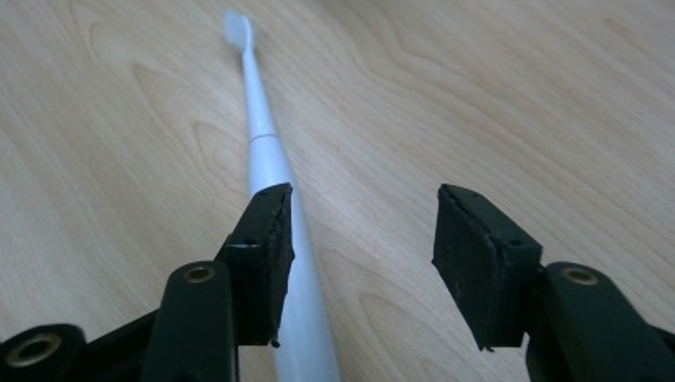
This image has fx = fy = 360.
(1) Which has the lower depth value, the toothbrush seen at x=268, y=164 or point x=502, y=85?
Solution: toothbrush seen at x=268, y=164
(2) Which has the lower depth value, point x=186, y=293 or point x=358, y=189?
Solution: point x=186, y=293
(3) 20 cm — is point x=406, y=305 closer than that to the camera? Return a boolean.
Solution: True
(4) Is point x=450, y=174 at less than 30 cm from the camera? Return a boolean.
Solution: True
